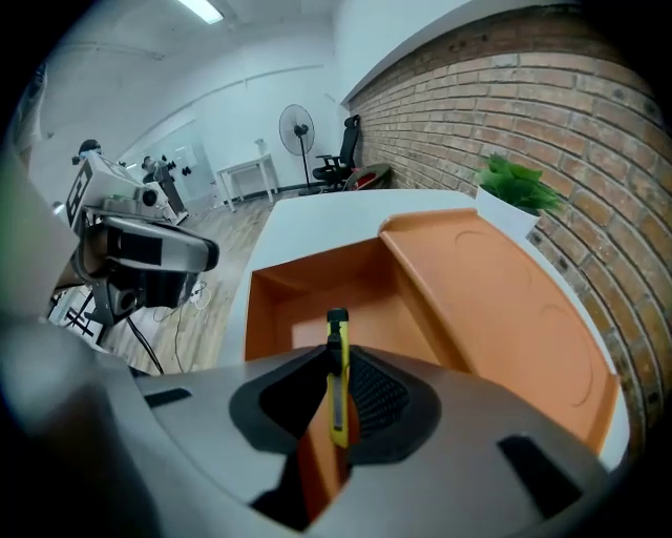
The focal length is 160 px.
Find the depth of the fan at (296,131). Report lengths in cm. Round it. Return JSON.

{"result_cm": 196}

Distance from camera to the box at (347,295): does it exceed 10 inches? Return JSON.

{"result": false}

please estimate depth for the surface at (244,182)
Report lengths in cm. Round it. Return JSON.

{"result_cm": 242}

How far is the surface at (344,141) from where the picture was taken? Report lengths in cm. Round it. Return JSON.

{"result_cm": 192}

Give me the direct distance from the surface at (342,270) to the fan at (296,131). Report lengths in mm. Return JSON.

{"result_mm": 2835}

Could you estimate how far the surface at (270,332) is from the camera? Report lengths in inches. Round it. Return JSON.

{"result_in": 5}

